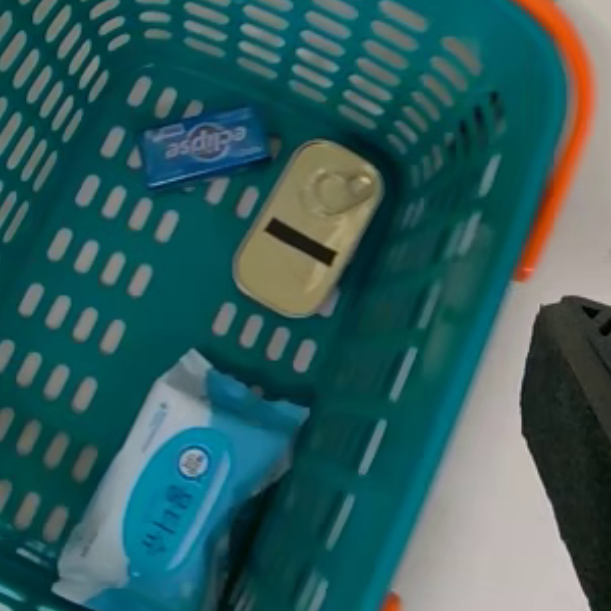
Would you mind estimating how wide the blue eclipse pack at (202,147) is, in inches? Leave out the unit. 1.5
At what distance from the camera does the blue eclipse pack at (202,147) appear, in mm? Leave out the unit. 482
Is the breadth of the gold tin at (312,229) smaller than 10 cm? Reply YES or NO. YES
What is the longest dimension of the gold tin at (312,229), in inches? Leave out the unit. 4.1
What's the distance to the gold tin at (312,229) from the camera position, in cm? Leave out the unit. 45.4
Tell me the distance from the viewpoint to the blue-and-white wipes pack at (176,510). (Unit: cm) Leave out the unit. 40.9
